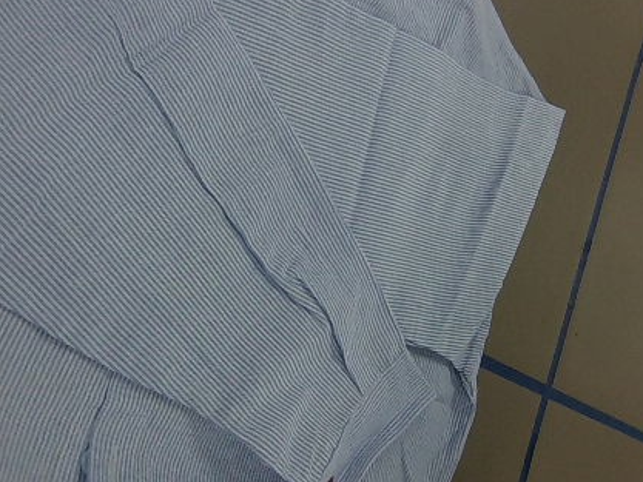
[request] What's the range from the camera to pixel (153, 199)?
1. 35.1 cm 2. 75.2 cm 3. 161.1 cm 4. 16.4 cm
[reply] 1
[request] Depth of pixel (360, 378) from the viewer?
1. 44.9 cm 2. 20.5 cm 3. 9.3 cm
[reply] 1
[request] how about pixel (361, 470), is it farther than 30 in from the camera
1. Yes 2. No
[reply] 2
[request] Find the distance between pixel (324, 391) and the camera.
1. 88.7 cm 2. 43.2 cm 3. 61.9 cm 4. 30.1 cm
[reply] 2
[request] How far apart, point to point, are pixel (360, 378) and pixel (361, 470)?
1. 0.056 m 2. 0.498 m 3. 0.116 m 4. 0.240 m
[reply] 1
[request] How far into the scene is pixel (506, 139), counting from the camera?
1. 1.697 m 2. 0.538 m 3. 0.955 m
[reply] 2
